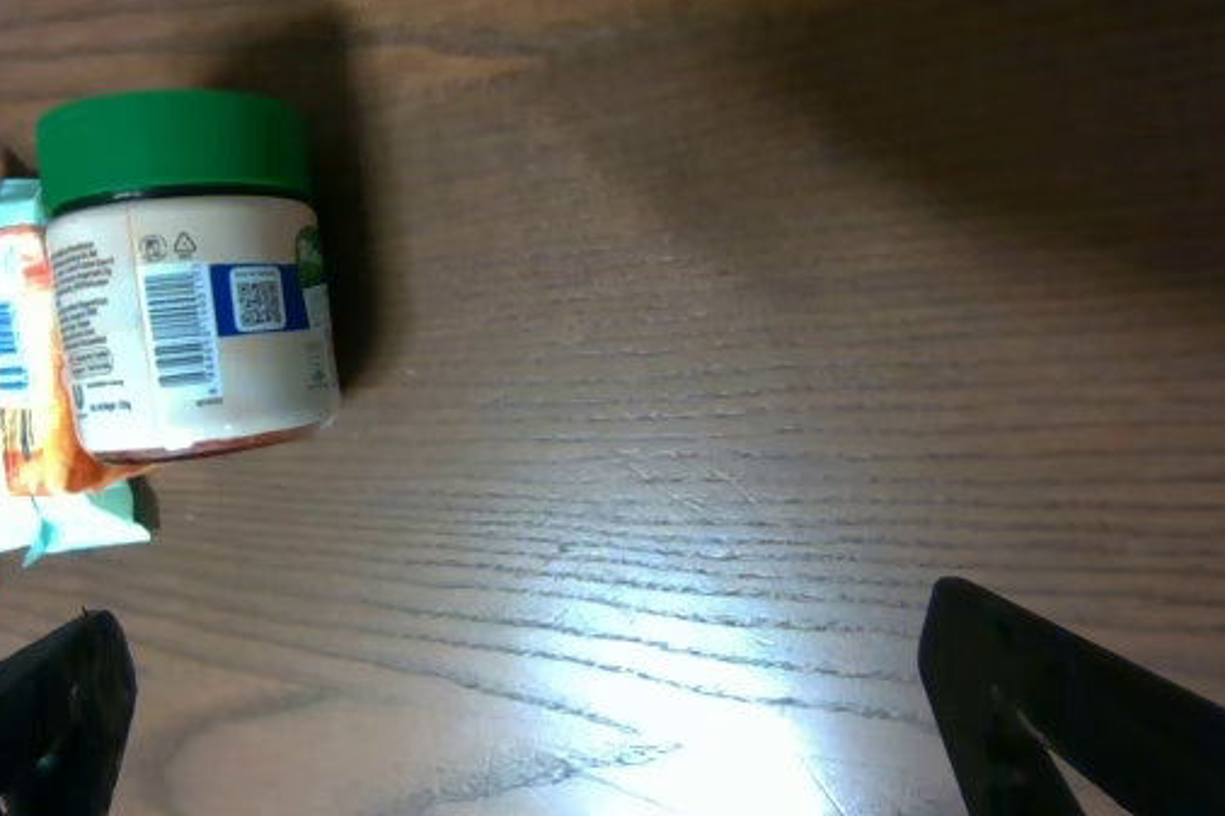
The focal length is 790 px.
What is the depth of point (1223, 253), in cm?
15.6
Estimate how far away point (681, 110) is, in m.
0.191
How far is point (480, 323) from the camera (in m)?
0.217
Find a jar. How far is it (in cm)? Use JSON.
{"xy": [182, 236], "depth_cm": 18.0}
